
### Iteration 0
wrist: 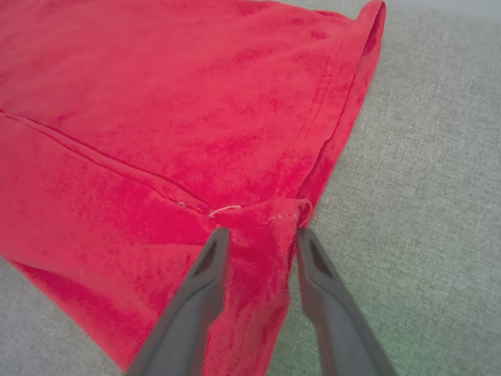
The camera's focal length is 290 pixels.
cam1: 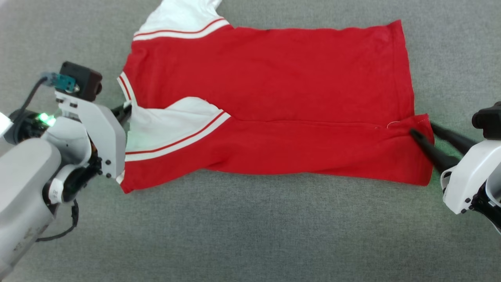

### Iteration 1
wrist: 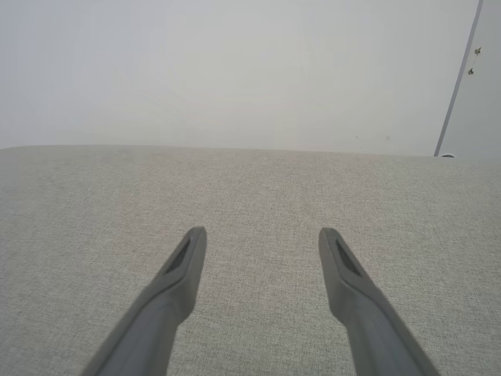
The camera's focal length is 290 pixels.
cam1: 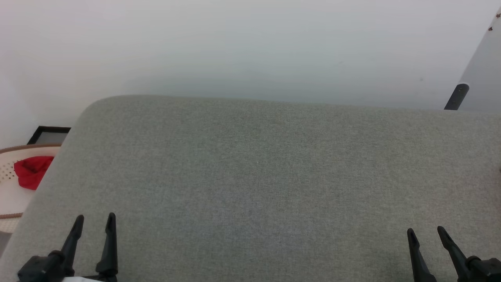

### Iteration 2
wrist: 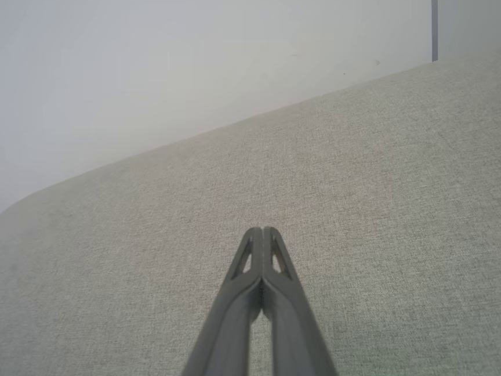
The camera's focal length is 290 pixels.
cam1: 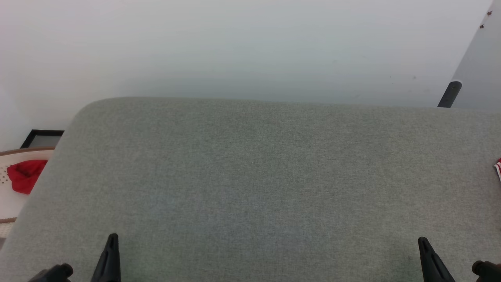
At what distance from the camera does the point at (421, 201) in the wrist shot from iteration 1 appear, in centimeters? approx. 30.1 cm
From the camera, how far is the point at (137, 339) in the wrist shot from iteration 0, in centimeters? approx. 11.9 cm
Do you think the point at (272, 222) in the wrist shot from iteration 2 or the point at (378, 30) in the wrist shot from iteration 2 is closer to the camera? the point at (272, 222) in the wrist shot from iteration 2
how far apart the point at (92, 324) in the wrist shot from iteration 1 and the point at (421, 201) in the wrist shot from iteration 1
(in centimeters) approx. 32.4 cm
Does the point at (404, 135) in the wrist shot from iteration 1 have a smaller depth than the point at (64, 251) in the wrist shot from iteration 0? no
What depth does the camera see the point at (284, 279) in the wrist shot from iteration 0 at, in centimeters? approx. 11.1 cm
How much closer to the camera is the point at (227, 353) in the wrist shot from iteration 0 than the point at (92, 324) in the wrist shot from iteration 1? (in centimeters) 10.0 cm
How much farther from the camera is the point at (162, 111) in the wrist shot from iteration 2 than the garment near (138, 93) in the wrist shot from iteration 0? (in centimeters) 48.2 cm
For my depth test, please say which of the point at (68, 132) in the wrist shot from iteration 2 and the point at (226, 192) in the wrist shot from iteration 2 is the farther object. the point at (68, 132) in the wrist shot from iteration 2
